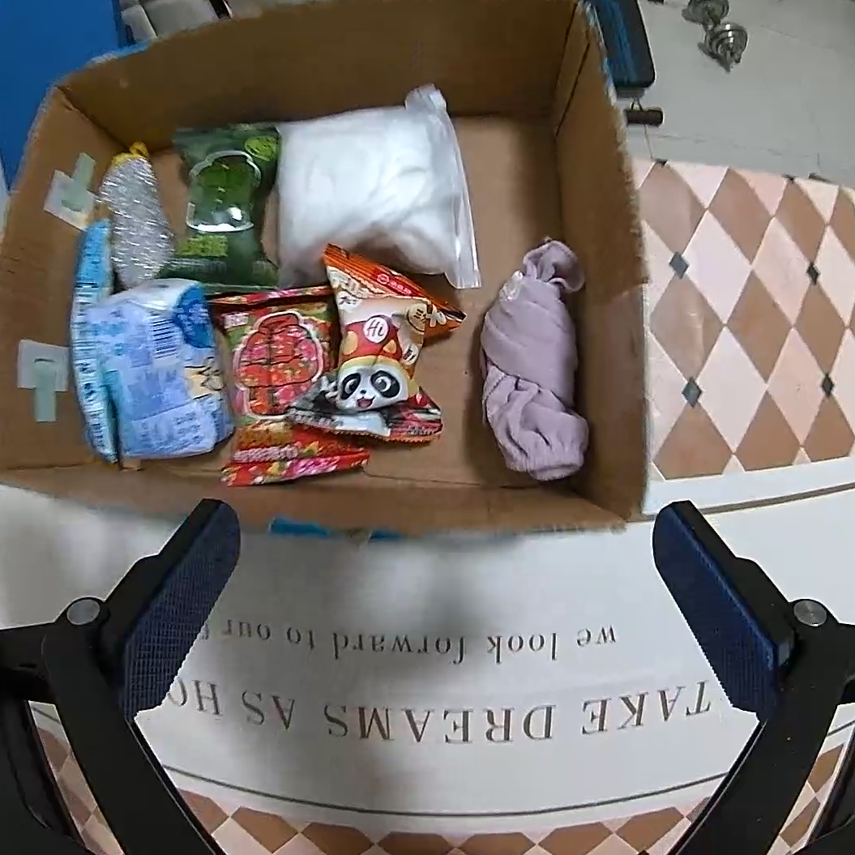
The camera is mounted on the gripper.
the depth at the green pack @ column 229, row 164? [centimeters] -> 26.8 cm
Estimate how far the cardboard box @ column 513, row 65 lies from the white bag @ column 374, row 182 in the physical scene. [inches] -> 4.6 in
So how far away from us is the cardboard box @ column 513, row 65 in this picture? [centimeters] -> 25.9 cm
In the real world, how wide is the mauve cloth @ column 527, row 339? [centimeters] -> 4.7 cm
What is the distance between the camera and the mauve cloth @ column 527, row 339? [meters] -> 0.243 m
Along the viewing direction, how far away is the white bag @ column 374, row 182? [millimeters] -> 241 mm
